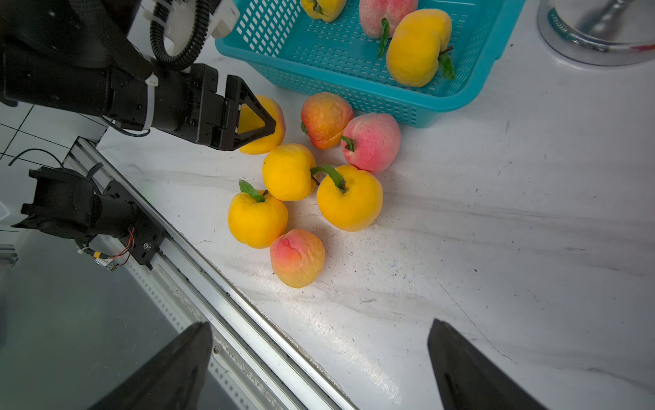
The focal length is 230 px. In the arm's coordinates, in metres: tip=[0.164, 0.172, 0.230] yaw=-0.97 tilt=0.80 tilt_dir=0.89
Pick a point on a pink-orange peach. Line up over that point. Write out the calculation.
Pink-orange peach: pixel (326, 114)
Where the gripper would land: (367, 298)
Offset right in the picture: about -0.036 m
Offset up in the picture: about 0.214 m
Picture right, in the arm's axes = (cos(yaw), sin(yaw)) = (cos(-0.97), sin(-0.97)) = (0.565, -0.825)
Picture up, in the arm's axes = (-sin(yaw), cos(yaw)) = (0.825, 0.565)
Move = offset right * picture right + offset up * picture up = -0.036 * (0.565, -0.825) + 0.214 * (0.825, 0.565) = (0.156, 0.151) m
Target = tip + move = (0.164, 0.172) + (0.156, 0.151) = (0.320, 0.323) m
Distance to move = sqrt(0.156^2 + 0.151^2) = 0.217 m
Already lined up (within 0.02 m)? 0.217 >= 0.02, so no
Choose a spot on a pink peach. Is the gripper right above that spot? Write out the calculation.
Pink peach: pixel (296, 249)
Where the gripper would land: (367, 298)
Offset right in the picture: about -0.072 m
Offset up in the picture: about 0.052 m
Picture right, in the arm's axes = (cos(yaw), sin(yaw)) = (cos(-0.97), sin(-0.97)) = (0.565, -0.825)
Picture up, in the arm's axes = (-sin(yaw), cos(yaw)) = (0.825, 0.565)
Move = offset right * picture right + offset up * picture up = -0.072 * (0.565, -0.825) + 0.052 * (0.825, 0.565) = (0.002, 0.089) m
Target = tip + move = (0.164, 0.172) + (0.002, 0.089) = (0.166, 0.261) m
Distance to move = sqrt(0.002^2 + 0.089^2) = 0.089 m
Lined up (within 0.02 m)? 0.089 >= 0.02, so no
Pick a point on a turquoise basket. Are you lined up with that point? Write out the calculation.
Turquoise basket: pixel (312, 56)
Where the gripper would land: (367, 298)
Offset right in the picture: about -0.075 m
Offset up in the picture: about 0.375 m
Picture right, in the arm's axes = (cos(yaw), sin(yaw)) = (cos(-0.97), sin(-0.97)) = (0.565, -0.825)
Picture up, in the arm's axes = (-sin(yaw), cos(yaw)) = (0.825, 0.565)
Move = offset right * picture right + offset up * picture up = -0.075 * (0.565, -0.825) + 0.375 * (0.825, 0.565) = (0.267, 0.274) m
Target = tip + move = (0.164, 0.172) + (0.267, 0.274) = (0.431, 0.446) m
Distance to move = sqrt(0.267^2 + 0.274^2) = 0.383 m
Lined up (within 0.02 m)? 0.383 >= 0.02, so no
